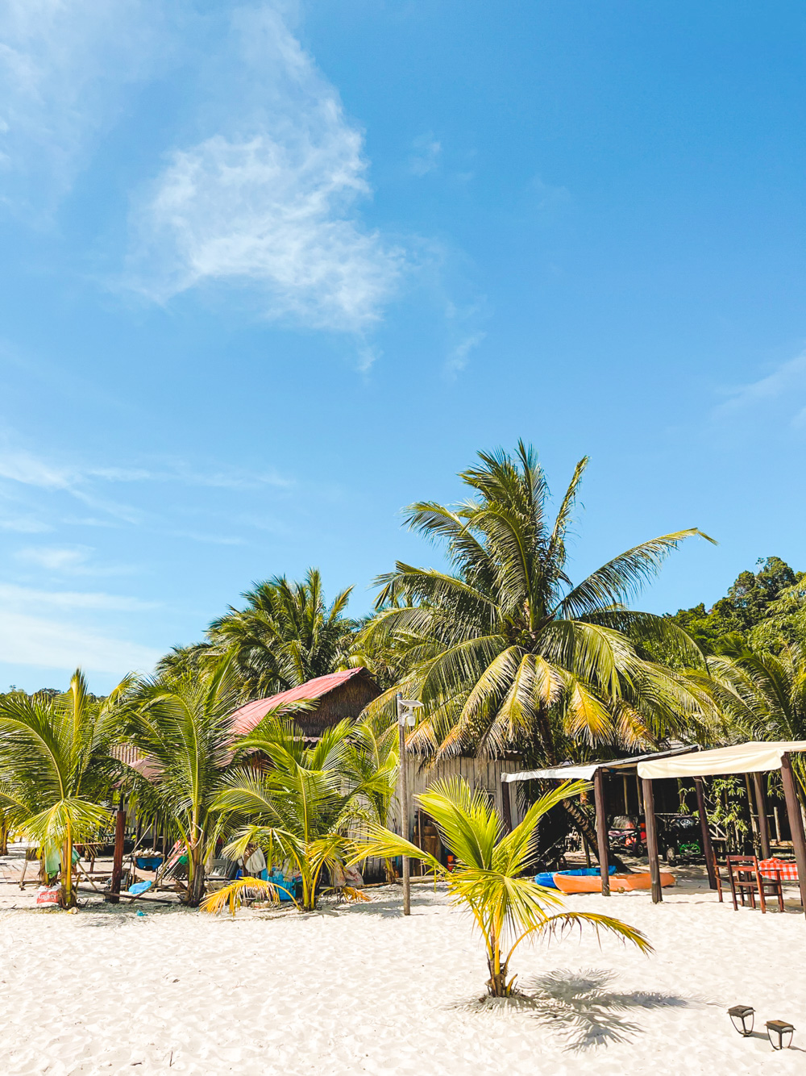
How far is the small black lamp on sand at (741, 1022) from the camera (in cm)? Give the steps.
Opposite edges: (743, 1005), (743, 1036)
Physical size: about 20.4 cm
Apparent size = 1036 - 1005 = 31 px
Focal length: about 760 px
Depth = focal length * physical size / apparent size = 760 * 20.4 / 31 = 500.1 cm
